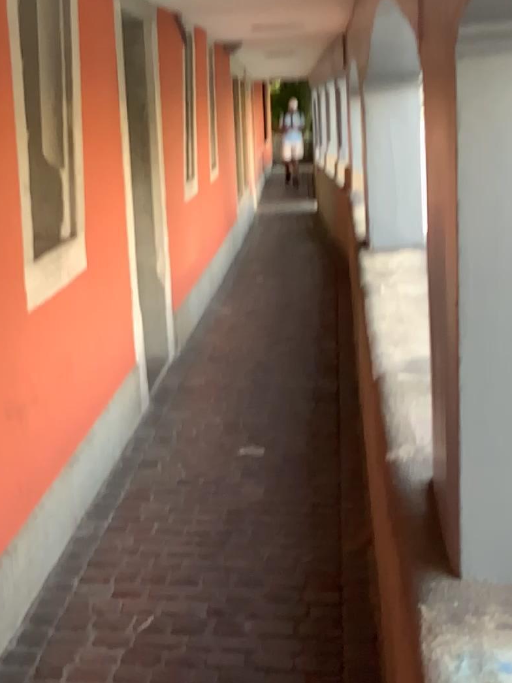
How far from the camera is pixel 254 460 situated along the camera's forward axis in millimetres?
4143

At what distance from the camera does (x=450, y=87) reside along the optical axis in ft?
5.13

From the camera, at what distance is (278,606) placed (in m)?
2.92

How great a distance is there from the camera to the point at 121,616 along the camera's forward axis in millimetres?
2857

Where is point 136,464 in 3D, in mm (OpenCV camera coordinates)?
(-483, 499, 4151)

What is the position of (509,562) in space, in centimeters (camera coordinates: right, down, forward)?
(40, 35, 169)

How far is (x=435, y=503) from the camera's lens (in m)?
1.95

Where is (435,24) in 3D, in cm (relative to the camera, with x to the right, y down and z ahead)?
(28, -49, 163)

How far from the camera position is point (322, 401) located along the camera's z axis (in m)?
4.93

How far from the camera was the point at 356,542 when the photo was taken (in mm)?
3298

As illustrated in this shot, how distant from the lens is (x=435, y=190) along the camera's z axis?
1664 millimetres

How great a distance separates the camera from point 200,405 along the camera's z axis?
4884 millimetres
